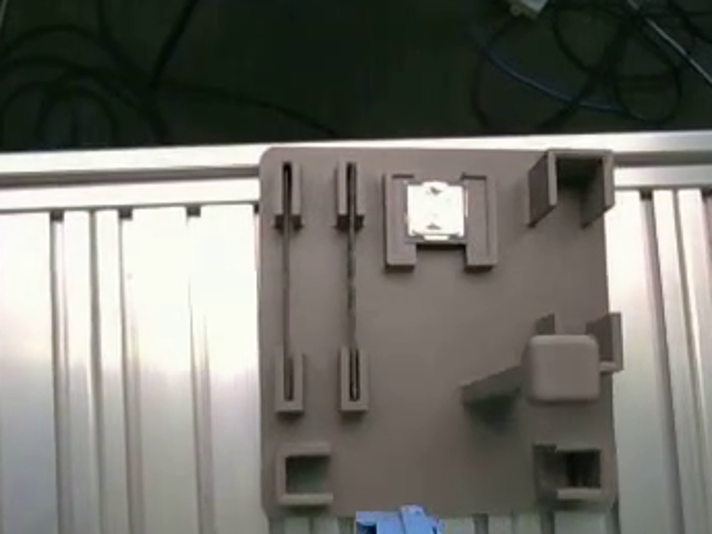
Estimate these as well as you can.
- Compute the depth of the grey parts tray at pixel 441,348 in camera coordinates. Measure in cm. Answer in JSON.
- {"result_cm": 47.9}
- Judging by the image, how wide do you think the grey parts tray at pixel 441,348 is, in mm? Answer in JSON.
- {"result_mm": 200}
